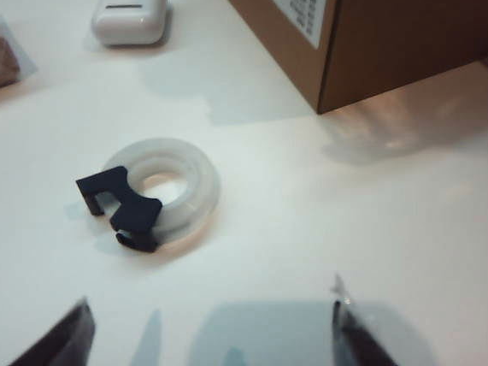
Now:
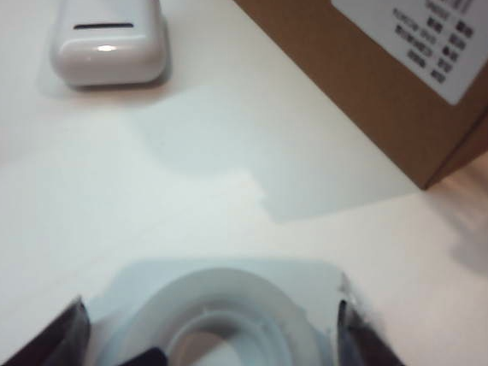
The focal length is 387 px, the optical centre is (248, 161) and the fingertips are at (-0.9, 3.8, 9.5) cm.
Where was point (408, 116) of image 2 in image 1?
[303, 61]
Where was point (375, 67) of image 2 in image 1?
[286, 31]
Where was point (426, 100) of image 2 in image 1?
[307, 48]
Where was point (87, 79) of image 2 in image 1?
[111, 40]
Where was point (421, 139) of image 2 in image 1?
[310, 76]
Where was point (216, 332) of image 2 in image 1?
[167, 175]
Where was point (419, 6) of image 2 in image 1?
out of view
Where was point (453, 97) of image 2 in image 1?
[316, 43]
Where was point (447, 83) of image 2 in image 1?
[312, 35]
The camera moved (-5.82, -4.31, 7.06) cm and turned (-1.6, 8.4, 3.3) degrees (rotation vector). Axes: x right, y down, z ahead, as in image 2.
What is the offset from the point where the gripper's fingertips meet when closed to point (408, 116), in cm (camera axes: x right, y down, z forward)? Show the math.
Match in image 1: (303, 61)
Lens distortion: small
Corrected for the turn = (303, 61) rotated by (1.6, -8.4, -3.3) degrees = (240, 49)
Disparity in x = 240 − 408 = -168 px
Pixels from centre = 240 − 248 = -8 px
Depth = (focal length × move right − pixels from centre × move ahead) ÷ disparity = (387 × (-5.82) − (-8) × 7.06) ÷ (-168) = (-2252.34 − (-56.48)) ÷ (-168) = -2195.86 ÷ (-168) = 13.1 cm
Right of the camera = (x − centre x) × depth ÷ focal length = (408 − 248) × 13.1 ÷ 387 = 5.4 cm
Down from the camera = (y − centre y) × depth ÷ focal length = (116 − 161) × 13.1 ÷ 387 = -1.5 cm
From the fingertips = (right, down, depth) − fingertips = (5.4, -1.5, 13.1) − (-0.9, 3.8, 9.5) = (6.3, -5.3, 3.6) cm
Would closing now pinch that exact spot? no
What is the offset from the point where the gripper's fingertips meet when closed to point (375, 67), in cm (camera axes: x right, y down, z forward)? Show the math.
Match in image 1: (286, 31)
Lens distortion: small
Corrected for the turn = (286, 31) rotated by (1.6, -8.4, -3.3) degrees = (221, 19)
Disparity in x = 221 − 375 = -154 px
Pixels from centre = 221 − 248 = -27 px
Depth = (focal length × move right − pixels from centre × move ahead) ÷ disparity = (387 × (-5.82) − (-27) × 7.06) ÷ (-154) = (-2252.34 − (-190.62)) ÷ (-154) = -2061.72 ÷ (-154) = 13.4 cm
Right of the camera = (x − centre x) × depth ÷ focal length = (375 − 248) × 13.4 ÷ 387 = 4.4 cm
Down from the camera = (y − centre y) × depth ÷ focal length = (67 − 161) × 13.4 ÷ 387 = -3.3 cm
From the fingertips = (right, down, depth) − fingertips = (4.4, -3.3, 13.4) − (-0.9, 3.8, 9.5) = (5.3, -7.1, 3.9) cm
Would closing now pinch that exact spot? no
